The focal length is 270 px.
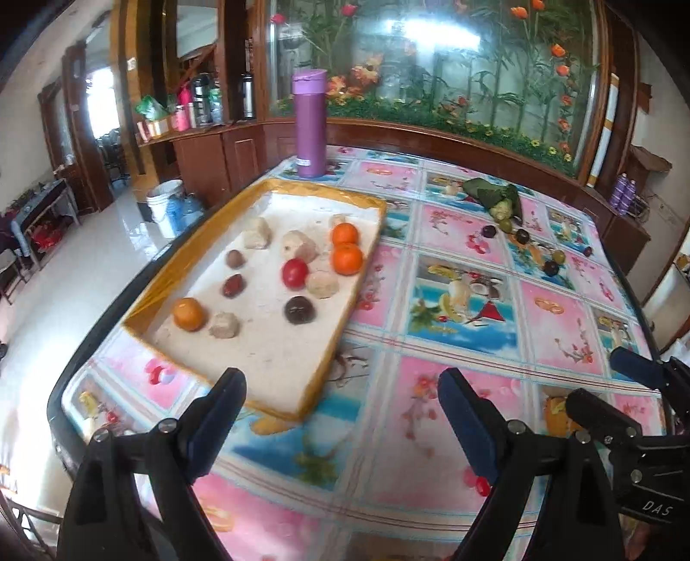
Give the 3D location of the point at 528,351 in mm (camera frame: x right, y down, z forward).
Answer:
(194, 56, 221)

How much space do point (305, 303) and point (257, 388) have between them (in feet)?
0.278

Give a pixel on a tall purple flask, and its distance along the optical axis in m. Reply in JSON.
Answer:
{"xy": [309, 125], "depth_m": 0.411}

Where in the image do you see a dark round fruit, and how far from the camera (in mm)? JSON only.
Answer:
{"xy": [298, 309], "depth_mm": 230}

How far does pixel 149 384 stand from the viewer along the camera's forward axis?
0.185 m

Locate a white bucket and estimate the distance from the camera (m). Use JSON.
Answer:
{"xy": [162, 202], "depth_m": 1.404}

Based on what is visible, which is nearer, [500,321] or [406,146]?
[500,321]

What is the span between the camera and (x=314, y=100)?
0.376m

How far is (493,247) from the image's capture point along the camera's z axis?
0.342 m

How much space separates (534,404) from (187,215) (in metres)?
1.725

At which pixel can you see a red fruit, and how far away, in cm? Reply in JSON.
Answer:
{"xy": [294, 272], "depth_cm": 25.6}

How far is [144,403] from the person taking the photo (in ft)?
0.557

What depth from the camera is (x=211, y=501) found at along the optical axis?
12.6cm

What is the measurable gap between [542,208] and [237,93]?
160.5cm

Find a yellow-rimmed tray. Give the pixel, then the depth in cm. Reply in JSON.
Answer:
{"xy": [146, 297], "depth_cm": 20.7}

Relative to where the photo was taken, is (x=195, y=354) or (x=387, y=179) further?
(x=387, y=179)

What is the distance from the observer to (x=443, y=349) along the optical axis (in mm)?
226

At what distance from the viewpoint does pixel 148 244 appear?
164.0cm

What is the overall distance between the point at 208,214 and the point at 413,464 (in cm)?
43.1

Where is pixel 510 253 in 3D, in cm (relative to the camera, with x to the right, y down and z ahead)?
(25.5, -6.6, 33.5)

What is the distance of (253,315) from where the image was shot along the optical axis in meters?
0.247

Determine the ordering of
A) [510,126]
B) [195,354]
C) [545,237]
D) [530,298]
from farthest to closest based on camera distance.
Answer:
[510,126]
[545,237]
[530,298]
[195,354]
